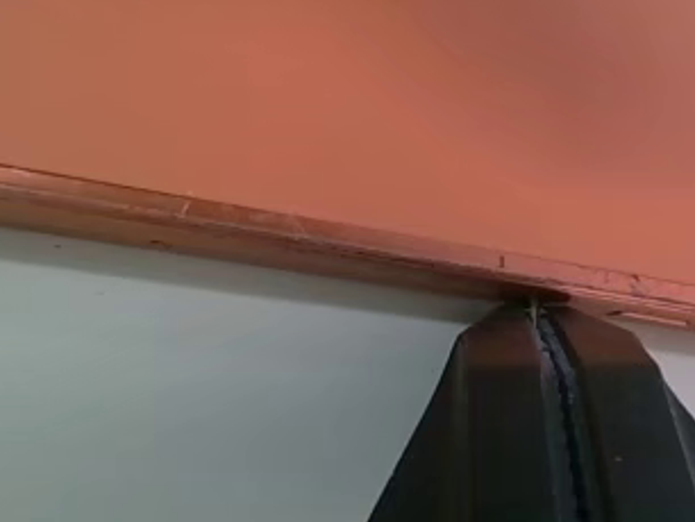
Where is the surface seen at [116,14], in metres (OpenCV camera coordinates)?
(-0.021, -0.023, 0.086)

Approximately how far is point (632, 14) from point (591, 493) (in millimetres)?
66

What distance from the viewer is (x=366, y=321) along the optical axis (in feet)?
0.30

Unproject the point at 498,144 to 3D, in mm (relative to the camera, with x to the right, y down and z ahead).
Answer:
(16, -12, 94)

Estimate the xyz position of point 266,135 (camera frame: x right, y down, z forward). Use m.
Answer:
(-0.007, -0.012, 0.087)

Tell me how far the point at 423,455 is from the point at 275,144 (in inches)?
1.35

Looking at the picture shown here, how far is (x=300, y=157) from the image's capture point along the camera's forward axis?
0.09 metres

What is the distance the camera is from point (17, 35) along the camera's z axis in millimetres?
84

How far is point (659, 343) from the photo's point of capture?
102 millimetres

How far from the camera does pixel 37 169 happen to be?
81 mm

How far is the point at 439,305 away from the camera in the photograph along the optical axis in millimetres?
95

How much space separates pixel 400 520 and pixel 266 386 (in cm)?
2.9

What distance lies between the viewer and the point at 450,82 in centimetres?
9.4

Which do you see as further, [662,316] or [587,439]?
[662,316]

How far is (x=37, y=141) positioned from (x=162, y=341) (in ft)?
0.07

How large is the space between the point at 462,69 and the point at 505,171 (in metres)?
0.01

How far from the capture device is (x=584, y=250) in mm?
93

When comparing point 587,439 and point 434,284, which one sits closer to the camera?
point 587,439

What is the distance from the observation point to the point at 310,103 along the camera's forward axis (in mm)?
89

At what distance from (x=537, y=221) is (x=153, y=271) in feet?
0.13
